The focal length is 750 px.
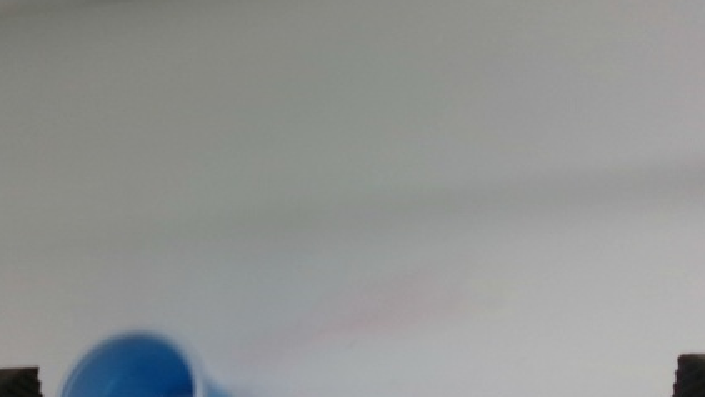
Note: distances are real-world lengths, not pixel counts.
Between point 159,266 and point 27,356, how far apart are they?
9.1 cm

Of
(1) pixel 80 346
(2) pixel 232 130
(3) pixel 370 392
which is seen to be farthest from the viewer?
(2) pixel 232 130

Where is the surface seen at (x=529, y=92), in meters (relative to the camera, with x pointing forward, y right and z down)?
(0.462, 0.107, -0.064)

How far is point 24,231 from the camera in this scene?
483mm

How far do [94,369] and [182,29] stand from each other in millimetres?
266

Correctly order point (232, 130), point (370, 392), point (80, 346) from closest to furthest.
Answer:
1. point (370, 392)
2. point (80, 346)
3. point (232, 130)

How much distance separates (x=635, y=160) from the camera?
42.9 centimetres

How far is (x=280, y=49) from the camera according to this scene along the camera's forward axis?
510 mm

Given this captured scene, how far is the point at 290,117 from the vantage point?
484 millimetres

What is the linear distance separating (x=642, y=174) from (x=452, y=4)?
167 mm

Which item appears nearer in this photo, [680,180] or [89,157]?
[680,180]

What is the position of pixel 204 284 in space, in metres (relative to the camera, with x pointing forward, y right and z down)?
(0.441, -0.087, 0.050)

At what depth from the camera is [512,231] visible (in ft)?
1.391

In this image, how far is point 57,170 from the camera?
501mm

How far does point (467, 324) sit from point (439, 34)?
0.195 metres

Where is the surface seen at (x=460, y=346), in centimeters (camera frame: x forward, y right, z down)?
(39.9, 5.7, 7.8)

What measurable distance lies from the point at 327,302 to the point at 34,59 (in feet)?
0.986

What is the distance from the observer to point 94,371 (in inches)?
14.31

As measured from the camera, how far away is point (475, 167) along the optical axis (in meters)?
0.446

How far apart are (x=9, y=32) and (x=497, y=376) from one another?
1.431ft

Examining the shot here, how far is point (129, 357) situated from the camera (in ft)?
1.224

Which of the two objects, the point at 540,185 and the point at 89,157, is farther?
the point at 89,157

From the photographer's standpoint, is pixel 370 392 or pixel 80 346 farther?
pixel 80 346
